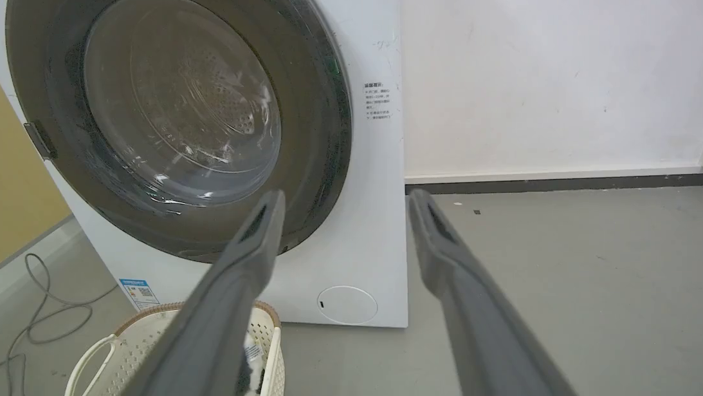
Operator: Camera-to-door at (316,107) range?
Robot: 36.9 cm
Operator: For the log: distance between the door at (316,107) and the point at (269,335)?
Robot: 38.2 cm
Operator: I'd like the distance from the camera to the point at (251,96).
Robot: 45.2 cm
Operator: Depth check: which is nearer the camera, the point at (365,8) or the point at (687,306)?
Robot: The point at (365,8)
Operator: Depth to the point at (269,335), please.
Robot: 52.8 cm
